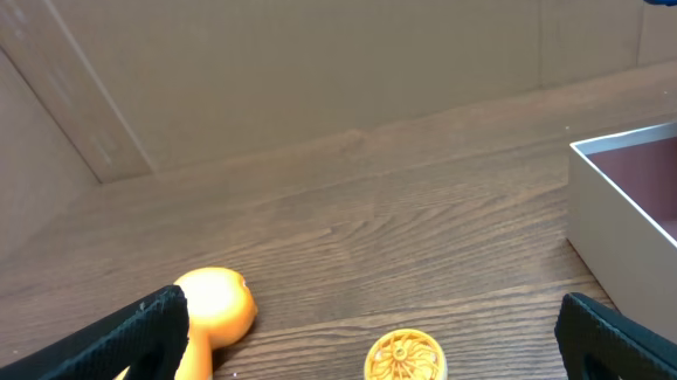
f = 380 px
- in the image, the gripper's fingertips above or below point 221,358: Above.
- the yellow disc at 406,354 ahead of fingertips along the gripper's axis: 9 centimeters.
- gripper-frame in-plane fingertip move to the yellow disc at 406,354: 2 centimeters to the right and 14 centimeters down.
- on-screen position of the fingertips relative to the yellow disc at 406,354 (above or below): Above.
